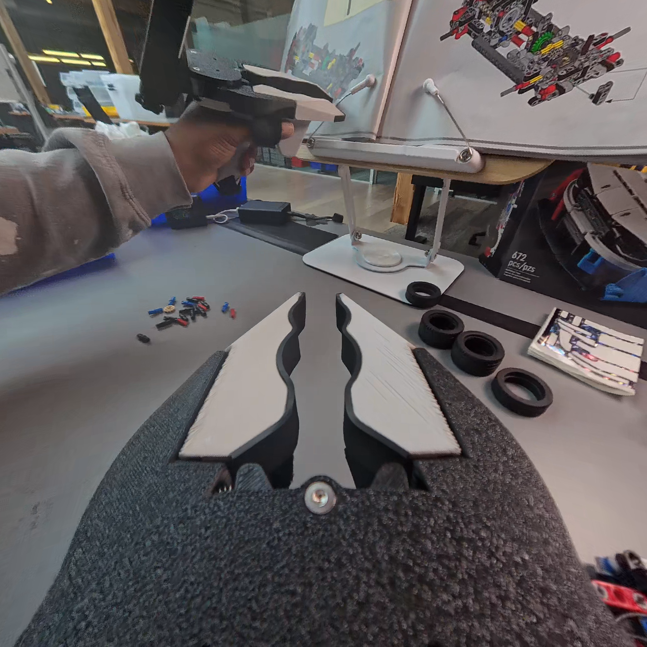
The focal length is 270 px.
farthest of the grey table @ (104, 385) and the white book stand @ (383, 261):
white book stand
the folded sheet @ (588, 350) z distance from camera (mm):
274
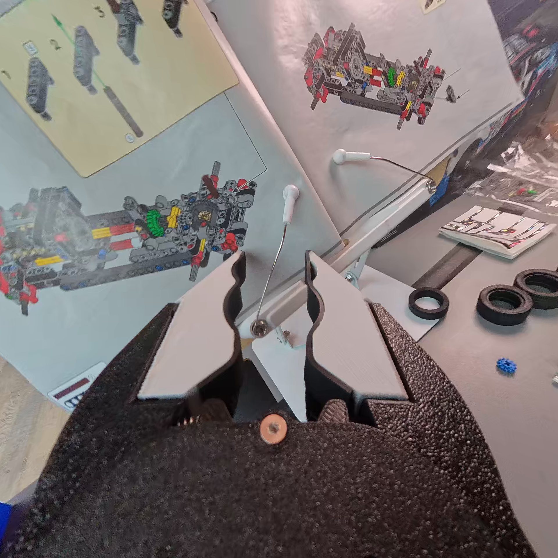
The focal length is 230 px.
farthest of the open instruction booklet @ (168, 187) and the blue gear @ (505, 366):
blue gear
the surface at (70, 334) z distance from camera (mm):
143
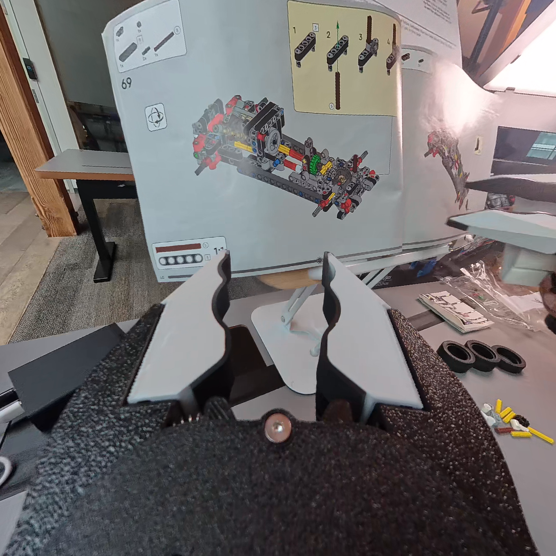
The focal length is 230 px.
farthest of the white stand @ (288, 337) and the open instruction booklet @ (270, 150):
white stand
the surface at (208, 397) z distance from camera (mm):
68
